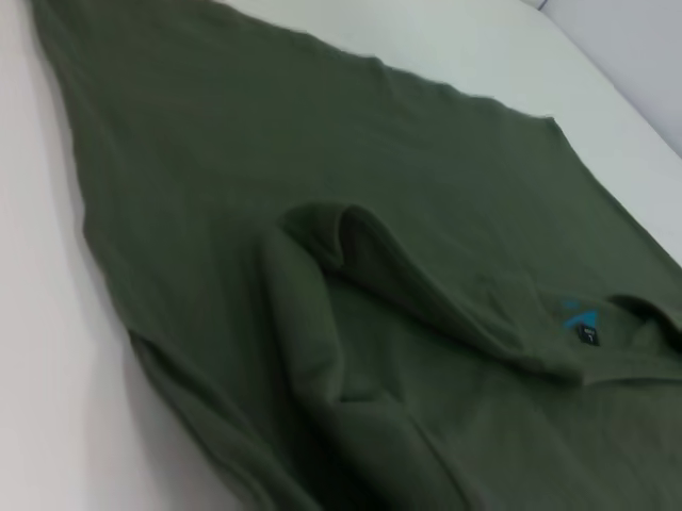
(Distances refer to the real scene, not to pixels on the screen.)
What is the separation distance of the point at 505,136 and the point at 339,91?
189 millimetres

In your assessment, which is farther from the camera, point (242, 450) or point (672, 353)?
point (672, 353)

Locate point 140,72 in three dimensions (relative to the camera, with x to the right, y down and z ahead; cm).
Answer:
(-10.2, -9.8, 34.4)

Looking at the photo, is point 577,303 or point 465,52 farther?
point 465,52

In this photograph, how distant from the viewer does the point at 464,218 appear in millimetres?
420

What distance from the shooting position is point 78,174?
265 millimetres

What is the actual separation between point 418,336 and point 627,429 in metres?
0.13

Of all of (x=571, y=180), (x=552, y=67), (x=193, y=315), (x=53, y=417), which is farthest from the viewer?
(x=552, y=67)

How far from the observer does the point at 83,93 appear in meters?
0.30

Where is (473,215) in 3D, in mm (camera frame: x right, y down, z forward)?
(93, -30, 431)

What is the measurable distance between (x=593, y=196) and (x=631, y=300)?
5.99 inches

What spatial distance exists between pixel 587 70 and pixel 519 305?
733mm

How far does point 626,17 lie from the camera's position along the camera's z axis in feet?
3.32

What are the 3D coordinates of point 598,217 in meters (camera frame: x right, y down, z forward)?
(0.222, -0.036, 0.550)

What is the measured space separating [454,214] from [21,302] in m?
0.28

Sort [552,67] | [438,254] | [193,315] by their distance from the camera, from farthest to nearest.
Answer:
[552,67] > [438,254] > [193,315]

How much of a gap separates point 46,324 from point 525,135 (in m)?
0.50

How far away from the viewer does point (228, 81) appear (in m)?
0.39

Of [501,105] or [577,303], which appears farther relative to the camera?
[501,105]

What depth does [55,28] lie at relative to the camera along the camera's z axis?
0.33 metres

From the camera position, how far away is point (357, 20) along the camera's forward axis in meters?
0.60

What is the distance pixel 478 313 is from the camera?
33.1 cm

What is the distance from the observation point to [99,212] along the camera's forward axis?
0.26 meters
